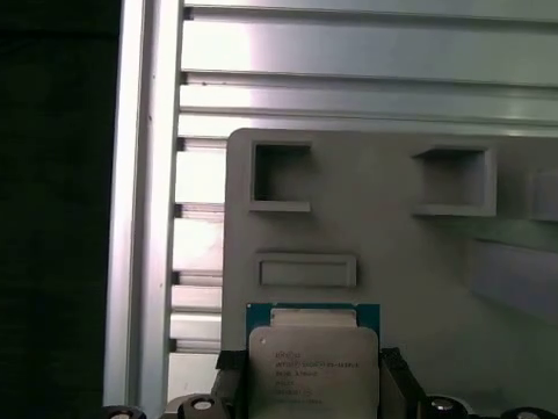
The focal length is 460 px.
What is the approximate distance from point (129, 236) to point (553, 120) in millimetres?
266

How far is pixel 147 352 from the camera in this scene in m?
0.278

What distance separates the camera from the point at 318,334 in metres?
0.152

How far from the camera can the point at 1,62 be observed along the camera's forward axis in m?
1.118

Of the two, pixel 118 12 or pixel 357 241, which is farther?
pixel 118 12

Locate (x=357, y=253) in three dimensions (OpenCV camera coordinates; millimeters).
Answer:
(46, 25, 269)

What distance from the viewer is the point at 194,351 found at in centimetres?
27.9

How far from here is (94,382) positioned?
1122 millimetres

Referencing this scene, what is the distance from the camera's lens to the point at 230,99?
0.906 feet

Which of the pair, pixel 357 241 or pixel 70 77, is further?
pixel 70 77

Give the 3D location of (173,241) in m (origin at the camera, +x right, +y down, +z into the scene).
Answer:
(-0.063, 0.019, 0.278)

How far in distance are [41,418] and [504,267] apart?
1224mm

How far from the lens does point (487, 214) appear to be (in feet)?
0.749

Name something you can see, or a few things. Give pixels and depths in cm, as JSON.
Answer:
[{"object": "ribbed aluminium table", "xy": [379, 44], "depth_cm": 27.4}]

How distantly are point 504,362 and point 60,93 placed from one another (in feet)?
3.758

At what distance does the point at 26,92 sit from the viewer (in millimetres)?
1121

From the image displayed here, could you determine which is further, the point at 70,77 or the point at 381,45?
the point at 70,77

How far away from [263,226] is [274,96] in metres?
0.078
